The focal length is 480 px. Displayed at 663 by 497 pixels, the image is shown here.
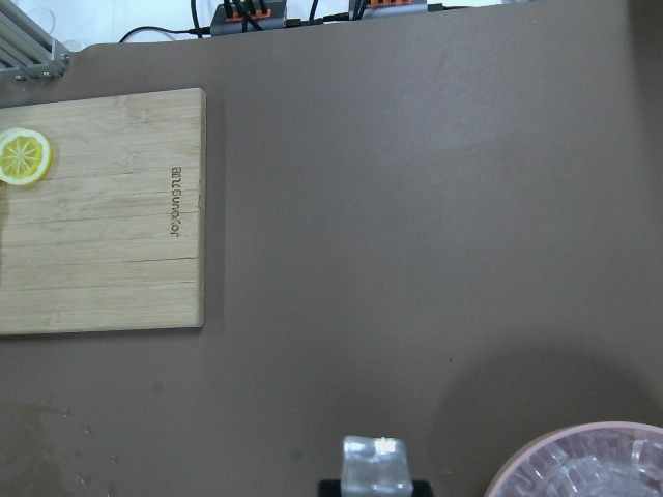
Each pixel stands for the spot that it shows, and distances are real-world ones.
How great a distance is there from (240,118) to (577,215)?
0.34 meters

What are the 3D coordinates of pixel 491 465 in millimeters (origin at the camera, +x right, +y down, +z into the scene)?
(133, 184, 402)

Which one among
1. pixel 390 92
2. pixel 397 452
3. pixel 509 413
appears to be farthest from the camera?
pixel 390 92

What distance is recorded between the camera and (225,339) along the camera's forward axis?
450 mm

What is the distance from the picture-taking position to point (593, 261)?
42.1cm

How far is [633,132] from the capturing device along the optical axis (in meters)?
0.44

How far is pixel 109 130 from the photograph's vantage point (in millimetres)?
488

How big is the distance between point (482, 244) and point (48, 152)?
0.44m

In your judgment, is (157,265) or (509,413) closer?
(509,413)

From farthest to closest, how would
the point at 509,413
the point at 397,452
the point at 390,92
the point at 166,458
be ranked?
the point at 390,92
the point at 166,458
the point at 509,413
the point at 397,452

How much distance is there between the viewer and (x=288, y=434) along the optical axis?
0.43m

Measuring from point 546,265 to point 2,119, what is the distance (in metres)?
0.57

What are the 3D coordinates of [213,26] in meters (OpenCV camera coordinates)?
(-0.148, -0.275, 0.596)

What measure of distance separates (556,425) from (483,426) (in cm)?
6.0

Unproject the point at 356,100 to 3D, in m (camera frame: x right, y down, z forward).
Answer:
(0.024, -0.146, 0.477)

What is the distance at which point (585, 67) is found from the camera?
17.87 inches

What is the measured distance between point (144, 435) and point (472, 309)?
0.32m

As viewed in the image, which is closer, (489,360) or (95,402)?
(489,360)

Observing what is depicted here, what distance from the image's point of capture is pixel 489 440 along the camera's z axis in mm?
405

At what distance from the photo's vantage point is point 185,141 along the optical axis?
475mm

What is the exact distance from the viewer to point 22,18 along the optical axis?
45.8 cm

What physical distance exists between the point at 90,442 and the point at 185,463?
96 millimetres

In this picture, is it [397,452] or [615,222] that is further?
[615,222]
